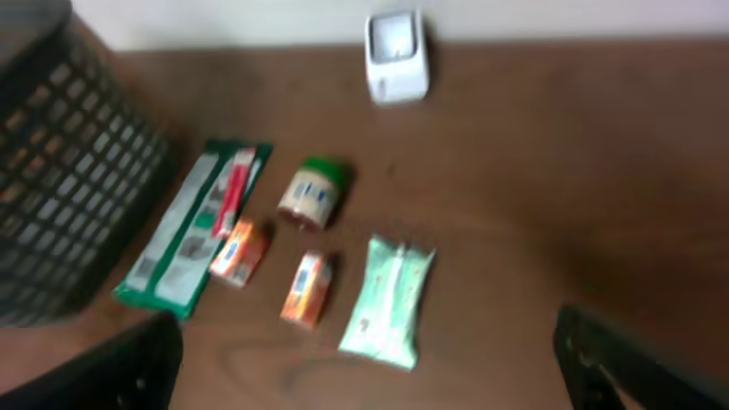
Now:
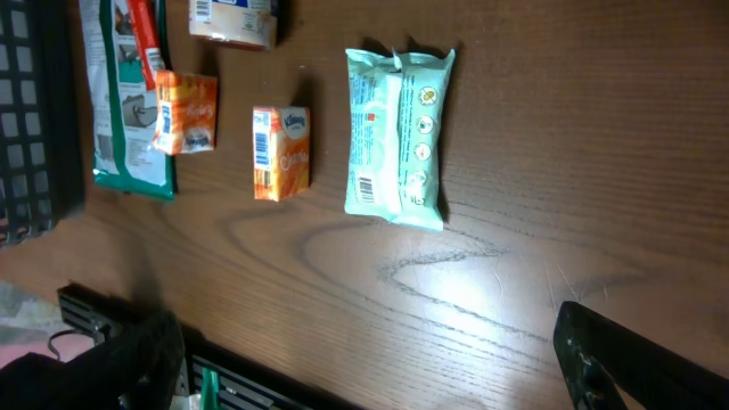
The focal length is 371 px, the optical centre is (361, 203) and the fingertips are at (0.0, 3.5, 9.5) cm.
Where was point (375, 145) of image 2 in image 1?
[377, 296]
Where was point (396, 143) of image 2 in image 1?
[391, 297]
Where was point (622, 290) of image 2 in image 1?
out of view
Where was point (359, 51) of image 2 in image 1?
[378, 241]
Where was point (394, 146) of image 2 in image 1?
[390, 299]
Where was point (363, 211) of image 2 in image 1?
[355, 347]
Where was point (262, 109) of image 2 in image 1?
[311, 255]
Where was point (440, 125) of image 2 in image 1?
[420, 292]
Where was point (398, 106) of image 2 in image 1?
[397, 274]
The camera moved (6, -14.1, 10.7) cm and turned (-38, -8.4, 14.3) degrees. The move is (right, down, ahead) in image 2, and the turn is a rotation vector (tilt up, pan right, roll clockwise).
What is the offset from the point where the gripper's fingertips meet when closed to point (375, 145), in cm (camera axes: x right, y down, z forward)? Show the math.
In image 1: (377, 296)
Lens distortion: small
Corrected for the turn = (377, 296) rotated by (38, 8.4, -14.3) degrees = (428, 24)
Shift in y = 24 − 145 = -121 px
Pixels from centre = 24 − 203 = -179 px
Depth = (focal length × move down − pixels from centre × move ahead) ÷ shift = (371 × (-14.1) − (-179) × 10.7) ÷ (-121) = (-5231.1 − (-1915.3)) ÷ (-121) = -3315.8 ÷ (-121) = 27.4 cm
Right of the camera = (x − centre x) × depth ÷ focal length = (375 − 361) × 27.4 ÷ 371 = 1.0 cm
Down from the camera = (y − centre y) × depth ÷ focal length = (145 − 203) × 27.4 ÷ 371 = -4.3 cm
Offset = (right, down, depth) − fingertips = (1.0, -4.3, 27.4) − (0.0, 3.5, 9.5) = (1.0, -7.8, 17.9) cm
Between the fingers? no
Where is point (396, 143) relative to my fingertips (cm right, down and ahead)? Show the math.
In image 1: (391, 297)
Lens distortion: small
Corrected for the turn = (391, 297) rotated by (38, 8.4, -14.3) degrees = (443, 21)
Shift in y = 21 − 143 = -122 px
Pixels from centre = 21 − 203 = -182 px
Depth = (focal length × move down − pixels from centre × move ahead) ÷ shift = (371 × (-14.1) − (-182) × 10.7) ÷ (-122) = (-5231.1 − (-1947.4)) ÷ (-122) = -3283.7 ÷ (-122) = 26.9 cm
Right of the camera = (x − centre x) × depth ÷ focal length = (396 − 361) × 26.9 ÷ 371 = 2.5 cm
Down from the camera = (y − centre y) × depth ÷ focal length = (143 − 203) × 26.9 ÷ 371 = -4.4 cm
Offset = (right, down, depth) − fingertips = (2.5, -4.4, 26.9) − (0.0, 3.5, 9.5) = (2.5, -7.9, 17.4) cm
Between the fingers? no
